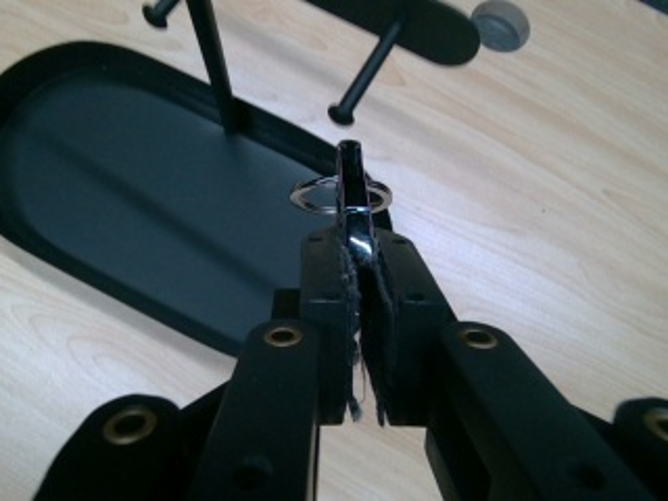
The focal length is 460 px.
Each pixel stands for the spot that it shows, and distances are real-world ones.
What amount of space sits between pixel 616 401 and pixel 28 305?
0.404 m

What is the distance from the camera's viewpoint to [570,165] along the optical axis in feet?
1.141

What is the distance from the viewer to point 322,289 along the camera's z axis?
82 mm

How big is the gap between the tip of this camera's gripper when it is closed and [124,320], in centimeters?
23.9

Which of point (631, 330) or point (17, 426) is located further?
point (631, 330)

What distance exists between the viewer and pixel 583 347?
320 mm

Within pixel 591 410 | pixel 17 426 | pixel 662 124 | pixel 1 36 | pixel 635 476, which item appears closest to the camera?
pixel 635 476

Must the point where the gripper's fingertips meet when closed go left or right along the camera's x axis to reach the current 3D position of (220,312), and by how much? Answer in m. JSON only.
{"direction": "left", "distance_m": 0.081}

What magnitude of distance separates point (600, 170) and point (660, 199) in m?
0.049

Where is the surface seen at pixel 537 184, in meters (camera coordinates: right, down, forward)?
(0.151, -0.049, 0.343)

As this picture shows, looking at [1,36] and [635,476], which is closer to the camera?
[635,476]

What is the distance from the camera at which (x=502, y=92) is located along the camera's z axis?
1.167 ft

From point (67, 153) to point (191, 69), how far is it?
109 mm

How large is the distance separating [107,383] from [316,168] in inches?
7.97

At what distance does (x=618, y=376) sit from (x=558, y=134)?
0.181m

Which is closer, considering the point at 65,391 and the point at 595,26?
the point at 65,391

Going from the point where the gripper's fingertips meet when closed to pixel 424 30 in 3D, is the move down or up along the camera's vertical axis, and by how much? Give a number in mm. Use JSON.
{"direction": "up", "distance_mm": 74}

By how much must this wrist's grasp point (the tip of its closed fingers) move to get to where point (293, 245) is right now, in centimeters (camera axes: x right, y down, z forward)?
(-3.3, -1.0, 20.3)

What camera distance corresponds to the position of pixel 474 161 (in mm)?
342

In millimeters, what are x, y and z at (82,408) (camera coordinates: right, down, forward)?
(-162, 102, 285)

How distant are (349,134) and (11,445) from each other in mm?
308

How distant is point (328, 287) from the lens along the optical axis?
0.083 metres

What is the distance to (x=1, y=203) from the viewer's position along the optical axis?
12.08 inches

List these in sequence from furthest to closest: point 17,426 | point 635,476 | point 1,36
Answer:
point 1,36, point 17,426, point 635,476

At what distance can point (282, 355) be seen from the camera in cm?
6.9

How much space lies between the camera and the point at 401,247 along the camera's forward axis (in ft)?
0.320

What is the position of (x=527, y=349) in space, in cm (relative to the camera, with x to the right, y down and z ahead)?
(13.3, 6.8, 31.7)
